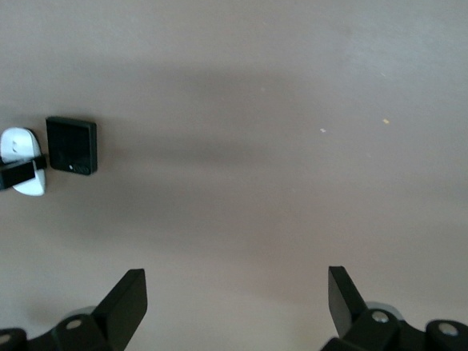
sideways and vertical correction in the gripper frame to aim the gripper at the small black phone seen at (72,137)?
left 26.5 centimeters and up 6.0 centimeters

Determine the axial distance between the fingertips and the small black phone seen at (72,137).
30.9 centimeters

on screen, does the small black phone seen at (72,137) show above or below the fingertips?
above

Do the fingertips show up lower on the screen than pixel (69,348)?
no

